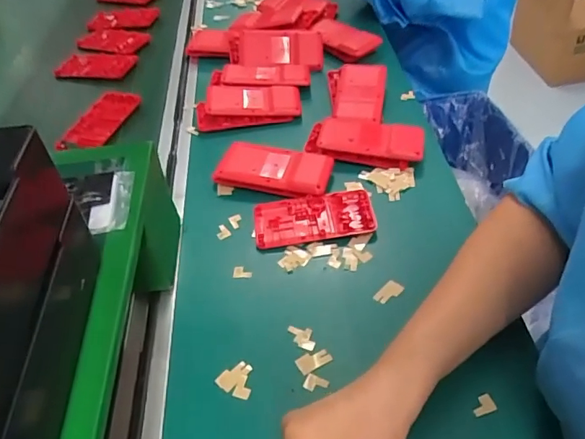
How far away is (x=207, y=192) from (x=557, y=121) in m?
1.791

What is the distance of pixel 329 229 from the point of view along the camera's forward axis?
501 mm

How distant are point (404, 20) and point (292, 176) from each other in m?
0.420

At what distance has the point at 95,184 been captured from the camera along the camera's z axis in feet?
1.333

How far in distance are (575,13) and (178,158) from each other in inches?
63.57

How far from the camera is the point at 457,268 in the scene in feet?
1.220

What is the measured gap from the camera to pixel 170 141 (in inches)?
24.09

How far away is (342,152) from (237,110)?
15.5 centimetres

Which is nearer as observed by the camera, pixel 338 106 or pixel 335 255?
pixel 335 255

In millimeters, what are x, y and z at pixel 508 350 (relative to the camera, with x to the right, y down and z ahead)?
(169, 102, 377)

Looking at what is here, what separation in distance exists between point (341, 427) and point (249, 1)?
802 millimetres

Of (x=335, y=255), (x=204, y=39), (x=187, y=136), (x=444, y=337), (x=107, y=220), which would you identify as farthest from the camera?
(x=204, y=39)

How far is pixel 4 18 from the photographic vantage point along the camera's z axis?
103.2cm

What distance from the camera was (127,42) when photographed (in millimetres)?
803

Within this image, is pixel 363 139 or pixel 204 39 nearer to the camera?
pixel 363 139

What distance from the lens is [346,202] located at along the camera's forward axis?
0.518 metres

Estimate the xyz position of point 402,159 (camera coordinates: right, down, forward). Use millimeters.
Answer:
(123, -68, 546)

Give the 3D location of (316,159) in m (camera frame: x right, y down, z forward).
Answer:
(0.027, -0.066, 0.543)

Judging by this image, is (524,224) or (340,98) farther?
(340,98)

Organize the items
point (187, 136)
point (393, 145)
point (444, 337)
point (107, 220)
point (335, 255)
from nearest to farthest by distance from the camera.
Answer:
point (444, 337) < point (107, 220) < point (335, 255) < point (393, 145) < point (187, 136)

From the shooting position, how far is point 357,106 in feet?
2.009

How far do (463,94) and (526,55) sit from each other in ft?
3.286

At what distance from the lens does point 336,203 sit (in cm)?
51.7
